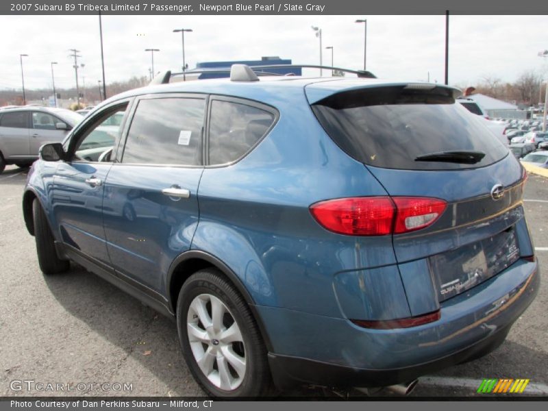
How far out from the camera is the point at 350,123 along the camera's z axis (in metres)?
2.15

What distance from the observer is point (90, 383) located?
110 inches

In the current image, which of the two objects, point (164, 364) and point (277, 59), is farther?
point (277, 59)

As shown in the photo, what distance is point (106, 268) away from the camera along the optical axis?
11.5ft

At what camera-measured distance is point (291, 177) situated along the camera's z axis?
6.91 feet

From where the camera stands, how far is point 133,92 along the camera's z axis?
3.36 metres

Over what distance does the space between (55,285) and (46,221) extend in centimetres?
62

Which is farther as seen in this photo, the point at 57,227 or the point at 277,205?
the point at 57,227

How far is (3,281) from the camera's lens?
4.45 metres

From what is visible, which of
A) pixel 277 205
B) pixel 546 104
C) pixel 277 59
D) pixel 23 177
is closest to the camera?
pixel 277 205

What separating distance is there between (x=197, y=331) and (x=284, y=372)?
0.64 m

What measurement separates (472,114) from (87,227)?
2894mm

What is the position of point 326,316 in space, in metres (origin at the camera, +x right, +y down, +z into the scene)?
(0.23, 0.48, 1.97)

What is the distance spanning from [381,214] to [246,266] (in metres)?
0.69

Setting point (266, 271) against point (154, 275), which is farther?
point (154, 275)

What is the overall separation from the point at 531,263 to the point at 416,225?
1143 mm

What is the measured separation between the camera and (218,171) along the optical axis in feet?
8.05

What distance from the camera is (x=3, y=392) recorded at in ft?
8.89

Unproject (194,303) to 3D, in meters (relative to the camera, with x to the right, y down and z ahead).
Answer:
(-0.45, 0.55, 2.57)

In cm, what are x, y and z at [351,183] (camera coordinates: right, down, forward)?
(33, -9, 195)

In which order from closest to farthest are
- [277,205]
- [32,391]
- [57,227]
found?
[277,205] → [32,391] → [57,227]

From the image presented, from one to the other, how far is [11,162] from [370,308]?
13.1 m

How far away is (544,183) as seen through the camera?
953 cm
